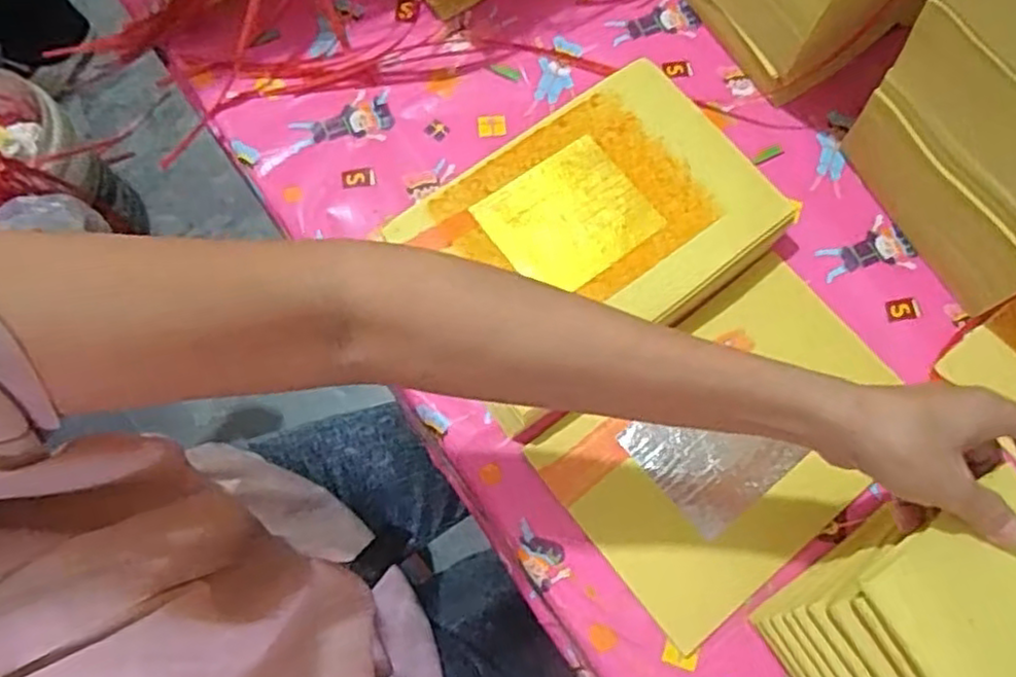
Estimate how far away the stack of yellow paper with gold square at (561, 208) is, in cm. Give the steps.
Edges: (384, 240), (654, 63)
Real span ≈ 22.3 cm
Span in the image = √((654 − 384)² + (240 − 63)²) = 323 px
Focal length ≈ 710 px
Depth = focal length × real span ÷ span in the image = 710 × 22.3 ÷ 323 = 49.0 cm
